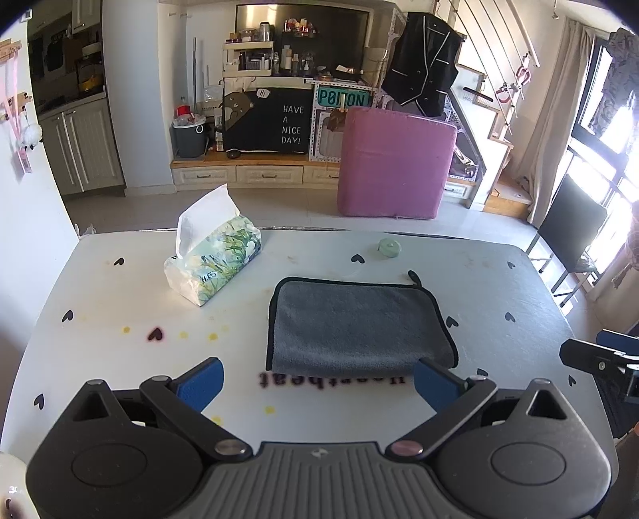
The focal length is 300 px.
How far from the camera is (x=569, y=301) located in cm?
166.9

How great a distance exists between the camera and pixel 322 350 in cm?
42.8

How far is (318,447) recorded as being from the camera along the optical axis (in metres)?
0.061

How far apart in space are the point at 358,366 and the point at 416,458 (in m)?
0.362

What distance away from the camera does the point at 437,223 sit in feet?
6.690

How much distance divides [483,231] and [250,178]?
1827mm

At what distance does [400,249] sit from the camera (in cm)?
61.1

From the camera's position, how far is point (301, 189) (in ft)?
6.834

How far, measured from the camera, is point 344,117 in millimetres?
1660

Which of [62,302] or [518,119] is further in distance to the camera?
[518,119]

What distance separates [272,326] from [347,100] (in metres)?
1.716

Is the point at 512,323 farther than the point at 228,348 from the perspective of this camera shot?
Yes

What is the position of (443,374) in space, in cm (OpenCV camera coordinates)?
(5.3, 3.6, 11.6)

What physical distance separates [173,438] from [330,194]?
216.2cm

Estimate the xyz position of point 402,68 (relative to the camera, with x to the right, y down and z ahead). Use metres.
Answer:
(0.507, -1.332, 1.369)

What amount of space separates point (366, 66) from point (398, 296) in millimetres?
2003

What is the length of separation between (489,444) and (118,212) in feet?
7.856

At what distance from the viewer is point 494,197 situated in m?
2.168

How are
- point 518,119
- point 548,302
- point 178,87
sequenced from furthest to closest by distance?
point 518,119
point 178,87
point 548,302

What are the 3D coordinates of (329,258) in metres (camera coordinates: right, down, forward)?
(0.022, -0.064, 0.583)

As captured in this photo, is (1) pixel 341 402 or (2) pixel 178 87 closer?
(1) pixel 341 402

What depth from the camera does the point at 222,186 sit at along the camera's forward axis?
1.593ft

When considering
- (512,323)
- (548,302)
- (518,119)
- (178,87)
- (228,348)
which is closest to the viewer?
(228,348)
